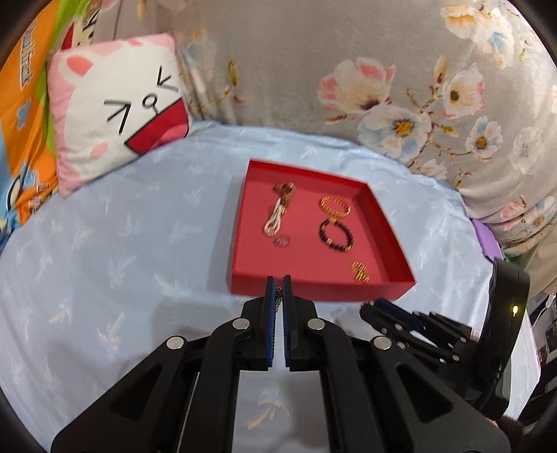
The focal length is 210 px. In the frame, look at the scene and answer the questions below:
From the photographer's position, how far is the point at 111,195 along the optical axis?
297 mm

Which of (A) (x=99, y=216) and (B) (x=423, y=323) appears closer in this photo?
(B) (x=423, y=323)

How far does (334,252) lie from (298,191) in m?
0.148

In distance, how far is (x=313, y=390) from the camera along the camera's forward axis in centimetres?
17.3

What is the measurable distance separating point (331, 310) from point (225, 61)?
570 millimetres

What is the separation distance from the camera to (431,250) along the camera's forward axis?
1.248ft

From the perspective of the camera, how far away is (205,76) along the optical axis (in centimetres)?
43.8

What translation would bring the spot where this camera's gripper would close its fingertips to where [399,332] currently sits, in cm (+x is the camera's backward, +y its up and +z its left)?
(-0.5, -5.0, -9.6)

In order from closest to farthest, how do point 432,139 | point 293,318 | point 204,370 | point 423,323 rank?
point 204,370 < point 293,318 < point 423,323 < point 432,139

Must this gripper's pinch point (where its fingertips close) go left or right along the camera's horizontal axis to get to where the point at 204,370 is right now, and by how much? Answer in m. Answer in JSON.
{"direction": "left", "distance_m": 0.023}

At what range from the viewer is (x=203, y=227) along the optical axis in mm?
299

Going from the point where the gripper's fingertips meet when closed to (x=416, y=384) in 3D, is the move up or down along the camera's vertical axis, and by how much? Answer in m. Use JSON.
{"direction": "down", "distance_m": 0.016}

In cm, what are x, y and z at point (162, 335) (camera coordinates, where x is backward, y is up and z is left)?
(-18.0, -11.4, 12.2)

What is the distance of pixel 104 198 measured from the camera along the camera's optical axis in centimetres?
28.8

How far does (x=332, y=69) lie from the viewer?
401 millimetres

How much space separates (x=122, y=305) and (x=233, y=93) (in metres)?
0.531

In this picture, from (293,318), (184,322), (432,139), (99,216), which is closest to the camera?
(293,318)

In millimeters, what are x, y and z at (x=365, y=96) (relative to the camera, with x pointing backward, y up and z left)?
(-441, 331, -220)

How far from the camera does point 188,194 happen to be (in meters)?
0.340

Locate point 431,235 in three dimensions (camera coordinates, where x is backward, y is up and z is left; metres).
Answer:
(-0.408, -0.022, -0.355)

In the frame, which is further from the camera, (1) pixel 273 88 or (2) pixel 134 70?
(1) pixel 273 88

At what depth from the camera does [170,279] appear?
229 mm

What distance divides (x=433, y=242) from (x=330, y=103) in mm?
425

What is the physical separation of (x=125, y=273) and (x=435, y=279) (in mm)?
510

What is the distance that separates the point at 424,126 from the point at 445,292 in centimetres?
45.1

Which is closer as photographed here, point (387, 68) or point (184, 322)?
point (184, 322)

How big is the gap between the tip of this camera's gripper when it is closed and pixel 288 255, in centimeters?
16.8
